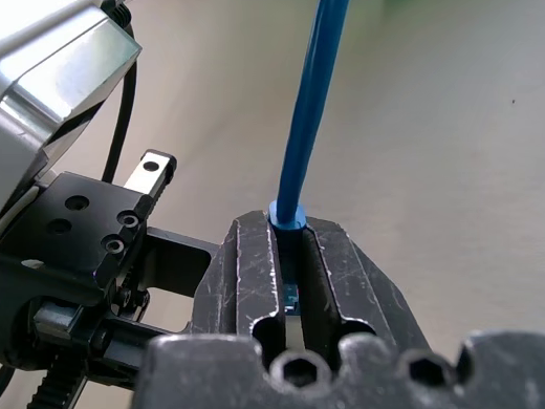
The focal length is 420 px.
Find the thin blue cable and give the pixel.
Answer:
(312, 103)

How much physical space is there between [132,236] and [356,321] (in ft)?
0.243

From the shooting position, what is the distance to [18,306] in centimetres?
9.8

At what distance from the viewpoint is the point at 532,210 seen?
0.120 m

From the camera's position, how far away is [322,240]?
0.082m

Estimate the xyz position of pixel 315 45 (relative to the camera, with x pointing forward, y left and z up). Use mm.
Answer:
(70, -7, 26)

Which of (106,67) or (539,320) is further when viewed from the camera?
(539,320)

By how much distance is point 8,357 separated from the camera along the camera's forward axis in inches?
3.97

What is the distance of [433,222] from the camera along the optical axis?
13.5 cm

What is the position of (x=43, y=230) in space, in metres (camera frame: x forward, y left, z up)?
(0.104, 0.060, -0.007)

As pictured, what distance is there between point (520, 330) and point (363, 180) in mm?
71

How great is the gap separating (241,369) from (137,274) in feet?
0.310

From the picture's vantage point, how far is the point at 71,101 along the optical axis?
73mm

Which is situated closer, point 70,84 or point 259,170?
point 70,84

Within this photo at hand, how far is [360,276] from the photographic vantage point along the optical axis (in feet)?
0.236

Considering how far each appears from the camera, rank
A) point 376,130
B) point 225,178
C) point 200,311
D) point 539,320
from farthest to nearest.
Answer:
point 225,178 > point 376,130 > point 539,320 > point 200,311

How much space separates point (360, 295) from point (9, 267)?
0.081 metres

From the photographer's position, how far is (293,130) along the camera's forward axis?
0.255 ft
